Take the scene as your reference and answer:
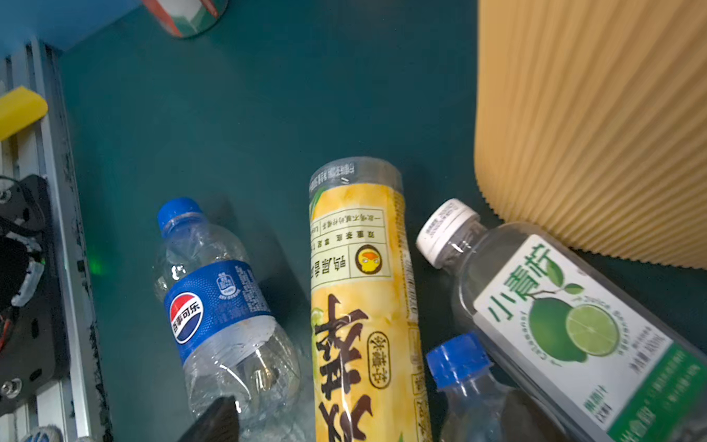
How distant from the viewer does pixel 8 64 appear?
1.520 feet

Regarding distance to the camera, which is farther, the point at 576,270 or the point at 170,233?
the point at 170,233

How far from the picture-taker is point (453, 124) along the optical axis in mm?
278

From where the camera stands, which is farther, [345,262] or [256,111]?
[256,111]

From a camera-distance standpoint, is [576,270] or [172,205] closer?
[576,270]

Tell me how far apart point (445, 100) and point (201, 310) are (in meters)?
0.232

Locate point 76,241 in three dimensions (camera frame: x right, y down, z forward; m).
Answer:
(-0.259, 0.017, 0.333)

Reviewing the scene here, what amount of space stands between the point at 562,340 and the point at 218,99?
1.114ft

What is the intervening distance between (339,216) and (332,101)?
147 mm

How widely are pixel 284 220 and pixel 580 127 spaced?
8.38 inches

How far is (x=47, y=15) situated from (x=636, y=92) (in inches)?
24.23

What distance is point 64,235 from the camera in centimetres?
32.9

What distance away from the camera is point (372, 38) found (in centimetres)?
33.0

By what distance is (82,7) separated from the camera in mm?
442

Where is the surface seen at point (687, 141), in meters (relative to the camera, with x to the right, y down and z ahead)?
(0.105, -0.023, 0.108)

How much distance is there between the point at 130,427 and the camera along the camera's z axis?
0.843ft

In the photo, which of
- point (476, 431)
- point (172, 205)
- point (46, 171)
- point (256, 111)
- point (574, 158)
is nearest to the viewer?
point (574, 158)

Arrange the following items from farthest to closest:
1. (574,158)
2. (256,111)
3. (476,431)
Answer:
1. (256,111)
2. (476,431)
3. (574,158)

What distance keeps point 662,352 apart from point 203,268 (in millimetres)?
248

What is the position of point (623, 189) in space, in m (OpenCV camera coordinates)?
(0.113, -0.013, 0.145)

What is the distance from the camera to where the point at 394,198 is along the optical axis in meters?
0.215

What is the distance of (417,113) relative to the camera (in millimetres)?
289

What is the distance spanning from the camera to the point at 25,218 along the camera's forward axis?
33.8cm
